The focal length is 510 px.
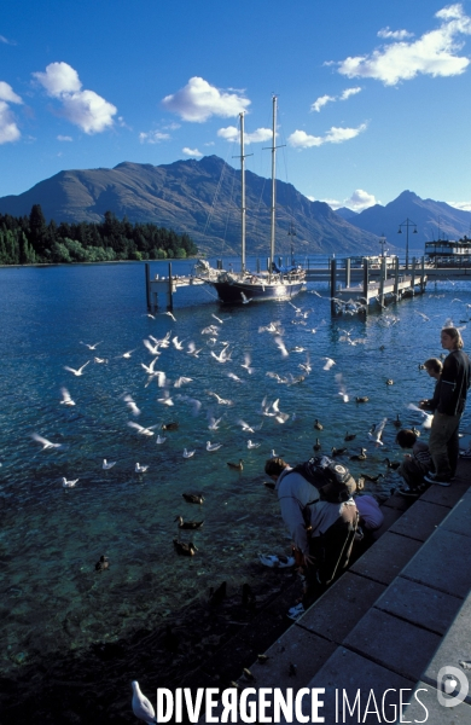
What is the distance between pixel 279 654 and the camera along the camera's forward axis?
5.38 meters

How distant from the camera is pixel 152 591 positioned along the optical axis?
27.8ft

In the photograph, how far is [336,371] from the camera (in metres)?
24.8

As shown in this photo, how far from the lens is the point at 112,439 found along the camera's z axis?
631 inches

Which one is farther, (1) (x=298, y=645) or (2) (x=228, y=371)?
(2) (x=228, y=371)

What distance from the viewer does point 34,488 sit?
503 inches

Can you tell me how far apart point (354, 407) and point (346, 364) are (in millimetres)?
8431

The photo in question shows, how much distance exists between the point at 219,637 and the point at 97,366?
21084mm

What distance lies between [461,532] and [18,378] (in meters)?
22.5

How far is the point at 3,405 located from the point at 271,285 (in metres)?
40.9

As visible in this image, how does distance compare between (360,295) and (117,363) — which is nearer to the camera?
(117,363)

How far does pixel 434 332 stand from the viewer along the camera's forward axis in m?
36.3

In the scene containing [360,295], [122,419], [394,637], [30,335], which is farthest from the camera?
[360,295]

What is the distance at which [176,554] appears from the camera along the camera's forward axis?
31.3 ft

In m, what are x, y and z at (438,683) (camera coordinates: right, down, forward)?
(1.67, 2.63, 4.18)

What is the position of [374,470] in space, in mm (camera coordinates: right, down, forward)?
(3539, 2742, 12914)

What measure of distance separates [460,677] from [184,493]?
27.4 feet

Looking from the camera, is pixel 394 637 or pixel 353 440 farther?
pixel 353 440

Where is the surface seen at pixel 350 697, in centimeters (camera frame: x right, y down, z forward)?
(101, 294, 447)

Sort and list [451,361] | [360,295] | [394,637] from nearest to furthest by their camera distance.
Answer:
[394,637], [451,361], [360,295]

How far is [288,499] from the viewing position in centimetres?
599

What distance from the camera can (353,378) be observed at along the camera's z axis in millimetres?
23250

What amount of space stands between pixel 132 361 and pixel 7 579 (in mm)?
19342
